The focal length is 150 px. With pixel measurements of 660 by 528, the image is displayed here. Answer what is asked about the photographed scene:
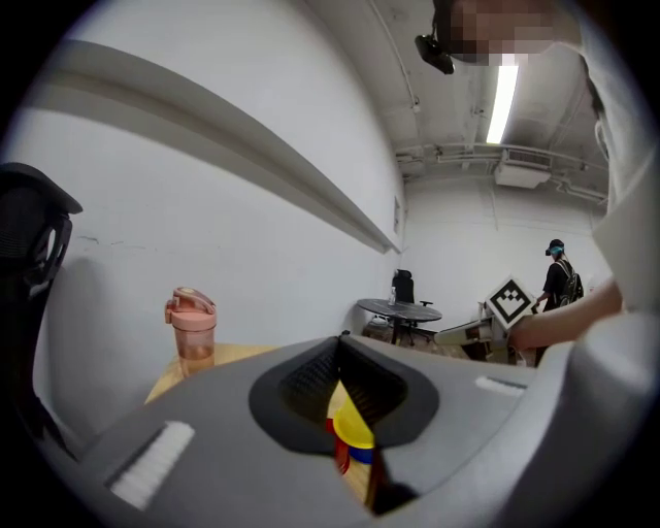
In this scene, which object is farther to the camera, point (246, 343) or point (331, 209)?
point (331, 209)

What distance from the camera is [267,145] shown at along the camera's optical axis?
53.4 centimetres

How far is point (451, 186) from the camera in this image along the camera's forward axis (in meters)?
2.36

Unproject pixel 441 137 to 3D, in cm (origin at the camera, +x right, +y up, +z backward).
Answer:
(174.8, 198.5, -175.1)

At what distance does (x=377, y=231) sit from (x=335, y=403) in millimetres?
1610

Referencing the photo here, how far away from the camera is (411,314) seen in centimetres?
111.8

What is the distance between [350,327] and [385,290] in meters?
1.16

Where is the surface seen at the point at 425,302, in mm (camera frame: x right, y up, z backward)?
(1606, -703, -2387)

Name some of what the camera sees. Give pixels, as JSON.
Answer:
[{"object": "yellow cup", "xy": [353, 425]}]

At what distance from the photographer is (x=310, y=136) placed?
0.63 m

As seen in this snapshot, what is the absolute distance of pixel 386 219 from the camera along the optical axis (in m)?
1.76

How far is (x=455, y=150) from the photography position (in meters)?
1.83

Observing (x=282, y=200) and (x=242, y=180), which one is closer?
(x=242, y=180)

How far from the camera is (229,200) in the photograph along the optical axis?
1.696 ft

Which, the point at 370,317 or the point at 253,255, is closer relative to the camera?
the point at 253,255

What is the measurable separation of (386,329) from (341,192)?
1.65 m

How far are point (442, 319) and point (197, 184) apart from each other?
3.29 m

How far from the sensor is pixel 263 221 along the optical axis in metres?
0.66
